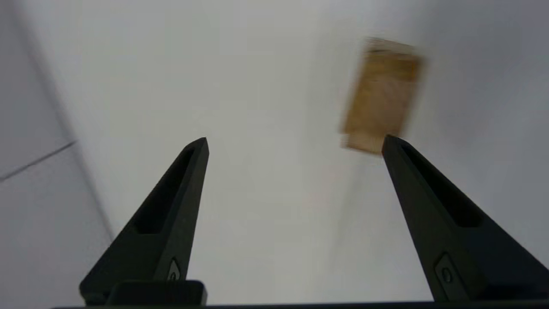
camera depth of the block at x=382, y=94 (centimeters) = 16
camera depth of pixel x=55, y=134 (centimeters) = 38
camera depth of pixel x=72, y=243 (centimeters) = 44
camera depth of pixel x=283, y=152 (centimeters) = 25
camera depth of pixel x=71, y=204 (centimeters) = 42
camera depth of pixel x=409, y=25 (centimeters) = 16
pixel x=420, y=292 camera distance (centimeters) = 28
